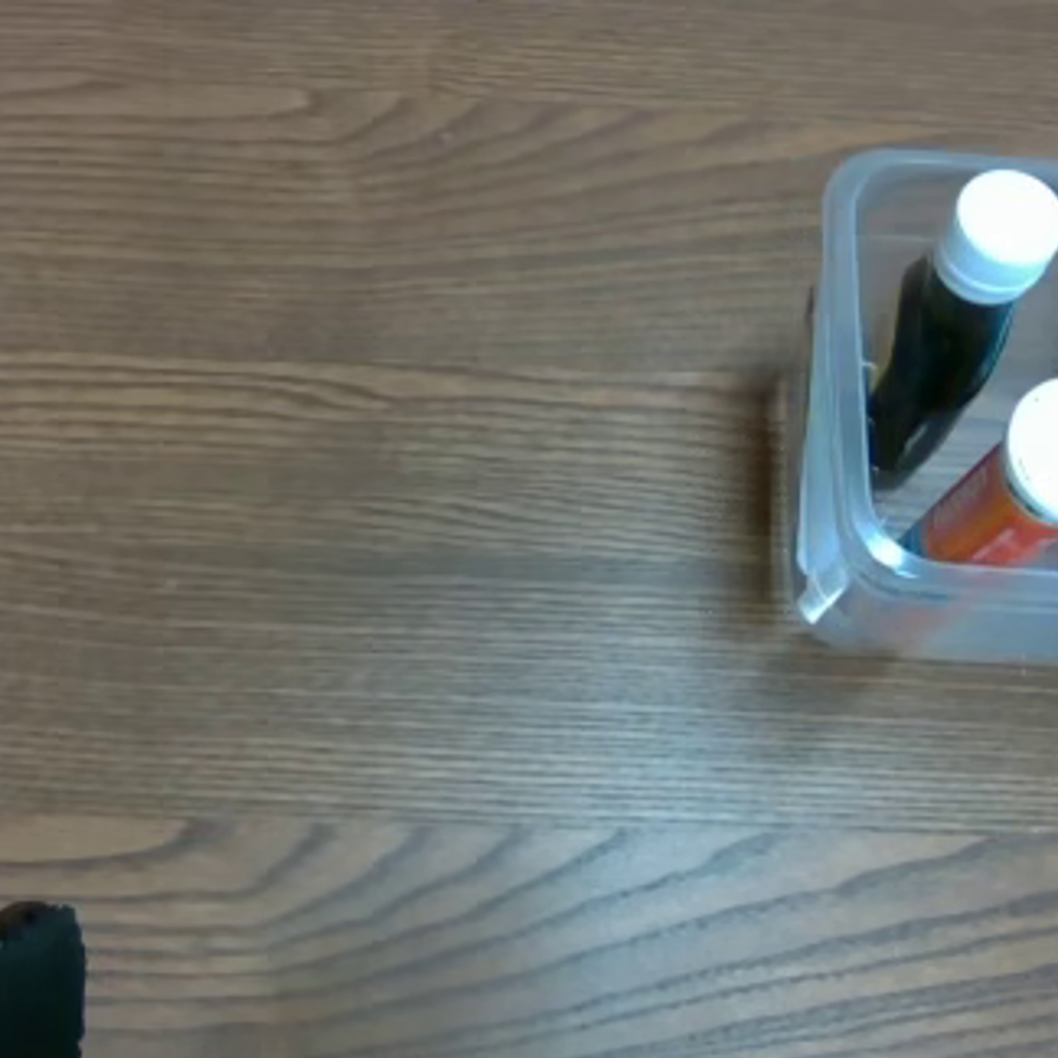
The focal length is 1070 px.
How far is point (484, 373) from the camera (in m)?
0.384
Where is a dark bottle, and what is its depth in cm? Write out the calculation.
Position in the image: (961, 288)
Edge pixels: (899, 302), (997, 354)
Apparent size = √((997 - 899)² + (354 - 302)²) = 111 px
Real size ≈ 3.2 cm
Depth = focal length · real size / apparent size = 1070 · 3.2 / 111 = 30.8 cm
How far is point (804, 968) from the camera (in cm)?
32.8
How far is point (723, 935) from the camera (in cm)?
32.9
